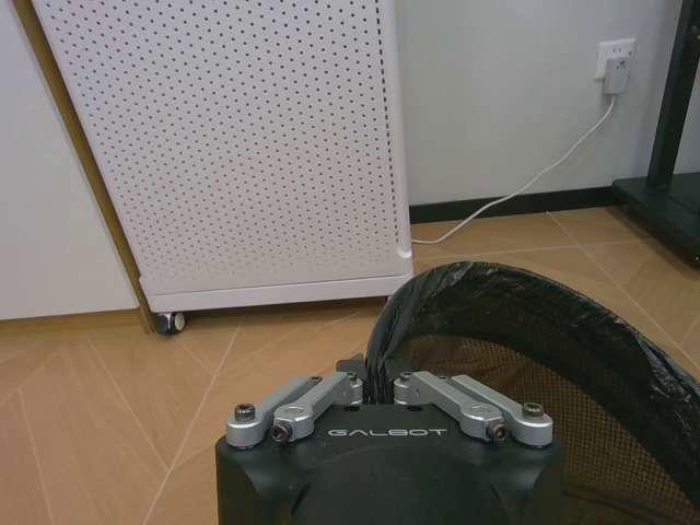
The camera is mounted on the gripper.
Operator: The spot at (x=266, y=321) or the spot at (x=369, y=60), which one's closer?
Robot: spot at (x=369, y=60)
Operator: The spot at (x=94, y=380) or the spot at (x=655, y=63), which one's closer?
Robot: spot at (x=94, y=380)
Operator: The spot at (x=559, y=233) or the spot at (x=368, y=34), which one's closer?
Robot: spot at (x=368, y=34)
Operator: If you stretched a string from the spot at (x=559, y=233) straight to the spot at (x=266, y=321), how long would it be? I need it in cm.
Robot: 79
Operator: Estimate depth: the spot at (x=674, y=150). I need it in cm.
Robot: 104
